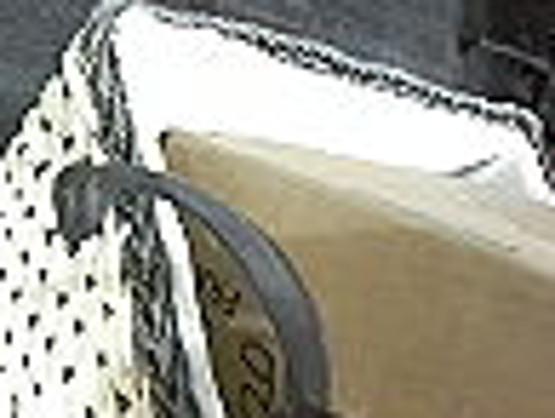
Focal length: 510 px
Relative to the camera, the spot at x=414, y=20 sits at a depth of 5 ft.
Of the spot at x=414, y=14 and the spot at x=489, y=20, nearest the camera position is the spot at x=414, y=14.
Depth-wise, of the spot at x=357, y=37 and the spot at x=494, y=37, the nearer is the spot at x=357, y=37.
